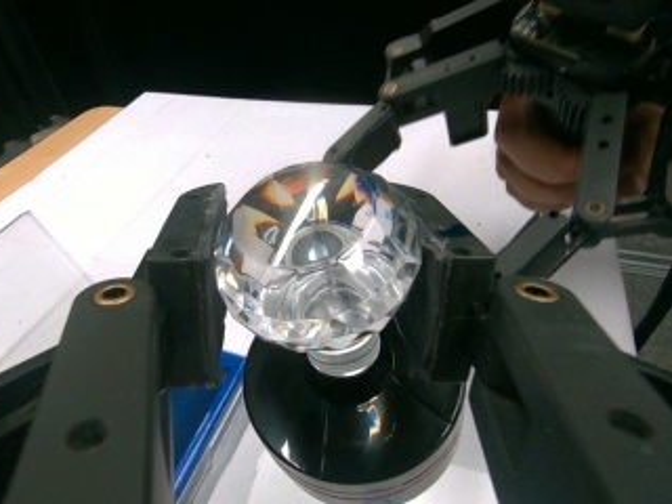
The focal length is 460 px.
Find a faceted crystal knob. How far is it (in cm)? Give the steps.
Pixel: (318, 255)
Edge pixels: (222, 233), (411, 280)
Span in the image = sqrt((411 - 222)^2 + (280 - 233)^2) = 195 px
Real span: about 3.9 cm
Distance = focal length * real span / span in the image = 460 * 3.9 / 195 = 9.2 cm
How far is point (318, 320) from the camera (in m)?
0.087
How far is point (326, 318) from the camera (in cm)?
8.7
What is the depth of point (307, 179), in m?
0.097
